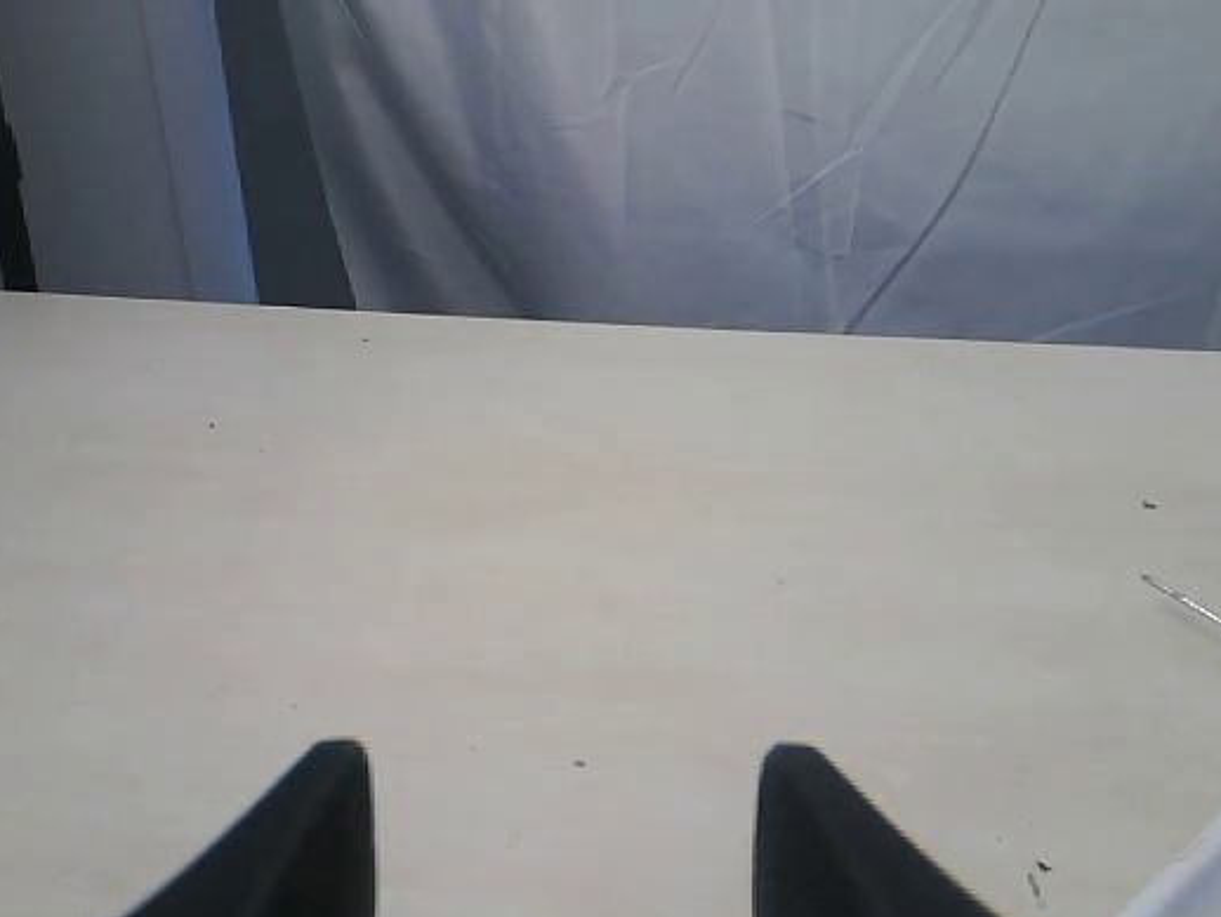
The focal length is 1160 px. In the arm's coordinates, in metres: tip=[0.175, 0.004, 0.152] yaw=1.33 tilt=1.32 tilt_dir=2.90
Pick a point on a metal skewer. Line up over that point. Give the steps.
Metal skewer: pixel (1219, 621)
Where the gripper would land: below the picture
Offset right in the picture ≈ 0.246 m
Offset up in the picture ≈ 0.251 m
Picture right, in the arm's axes = (cos(yaw), sin(yaw)) = (cos(1.33), sin(1.33)) = (0.238, 0.971)
Picture up, in the arm's axes = (-sin(yaw), cos(yaw)) = (-0.971, 0.238)
Move = offset right * picture right + offset up * picture up = 0.246 * (0.238, 0.971) + 0.251 * (-0.971, 0.238) = (-0.185, 0.299) m
New position = tip + move = (0.175, 0.004) + (-0.185, 0.299) = (-0.010, 0.303) m
Distance to move = sqrt((-0.185)^2 + 0.299^2) = 0.352 m
Lined up before moving (within 0.02 m)? 0.352 >= 0.02, so no
